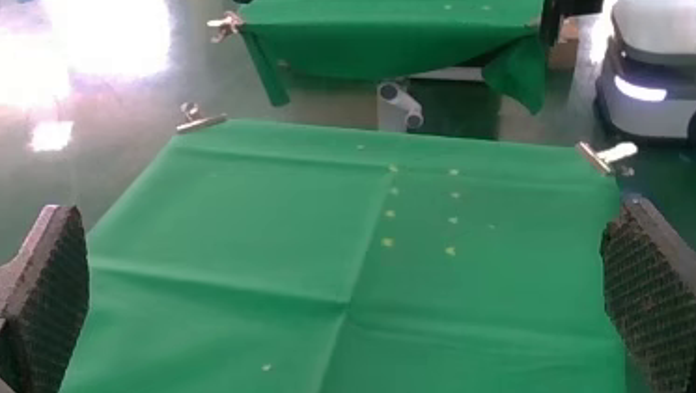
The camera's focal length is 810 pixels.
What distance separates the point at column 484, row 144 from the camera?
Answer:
103.1 cm.
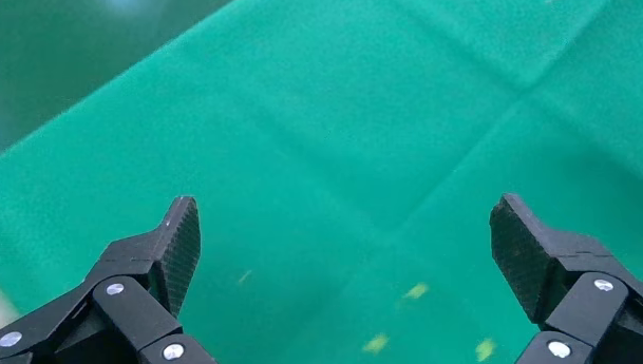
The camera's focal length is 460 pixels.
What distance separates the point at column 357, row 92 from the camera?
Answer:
50.2 cm.
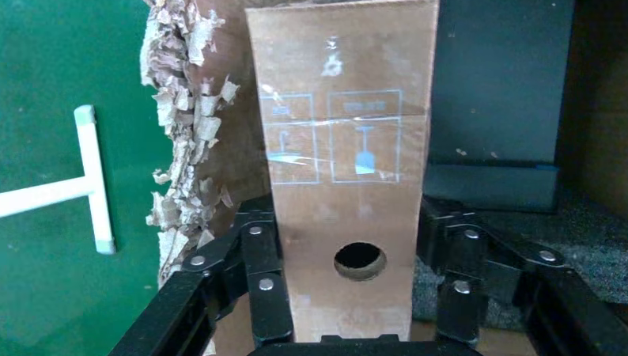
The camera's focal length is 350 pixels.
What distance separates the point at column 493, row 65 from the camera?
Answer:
29.7 cm.
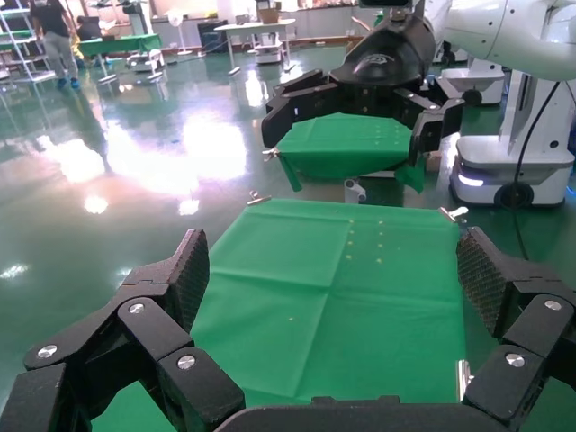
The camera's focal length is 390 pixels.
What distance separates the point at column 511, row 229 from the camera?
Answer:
181.5 cm.
